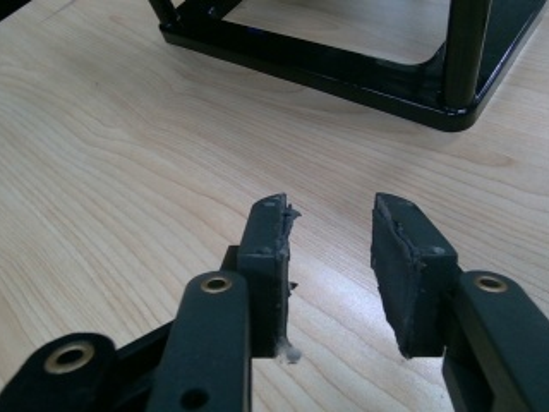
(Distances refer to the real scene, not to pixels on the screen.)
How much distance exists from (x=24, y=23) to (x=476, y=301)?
0.54 m

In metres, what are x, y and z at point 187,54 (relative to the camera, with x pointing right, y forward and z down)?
(-0.070, 0.310, -0.124)

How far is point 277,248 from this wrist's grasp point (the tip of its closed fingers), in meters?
0.04

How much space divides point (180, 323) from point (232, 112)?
0.689 ft

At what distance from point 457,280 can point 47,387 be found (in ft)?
0.23

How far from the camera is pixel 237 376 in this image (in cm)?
5.1

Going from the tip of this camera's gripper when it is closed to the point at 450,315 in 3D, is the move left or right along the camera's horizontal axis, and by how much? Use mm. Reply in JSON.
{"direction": "right", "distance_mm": 18}

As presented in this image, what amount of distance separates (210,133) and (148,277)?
0.10 meters

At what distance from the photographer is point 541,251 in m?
0.15

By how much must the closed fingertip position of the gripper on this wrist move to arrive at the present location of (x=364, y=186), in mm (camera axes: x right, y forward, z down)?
(30, 81, -17)

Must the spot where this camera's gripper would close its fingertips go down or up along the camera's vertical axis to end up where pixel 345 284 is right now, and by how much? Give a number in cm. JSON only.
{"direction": "down", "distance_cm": 2.9}

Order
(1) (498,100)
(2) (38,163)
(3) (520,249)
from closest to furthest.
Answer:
(3) (520,249) → (1) (498,100) → (2) (38,163)

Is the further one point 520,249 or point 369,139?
point 369,139

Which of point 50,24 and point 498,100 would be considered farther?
point 50,24

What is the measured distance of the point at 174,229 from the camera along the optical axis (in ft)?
0.70

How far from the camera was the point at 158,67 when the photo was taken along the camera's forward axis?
311mm

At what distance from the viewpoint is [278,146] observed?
22.5 centimetres

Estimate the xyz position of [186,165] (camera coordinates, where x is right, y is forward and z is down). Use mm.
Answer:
(-55, 239, -25)

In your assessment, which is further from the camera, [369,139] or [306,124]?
[306,124]

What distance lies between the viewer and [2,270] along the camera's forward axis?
0.24m

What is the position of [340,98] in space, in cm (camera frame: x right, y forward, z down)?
(4.2, 23.2, -6.8)

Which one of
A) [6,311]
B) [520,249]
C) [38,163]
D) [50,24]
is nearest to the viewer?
[520,249]

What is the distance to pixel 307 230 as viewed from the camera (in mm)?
188

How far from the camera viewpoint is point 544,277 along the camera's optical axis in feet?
0.47

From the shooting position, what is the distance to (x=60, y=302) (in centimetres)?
21.0

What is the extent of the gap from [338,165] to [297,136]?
0.117ft

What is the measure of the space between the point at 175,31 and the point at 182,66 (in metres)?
0.03
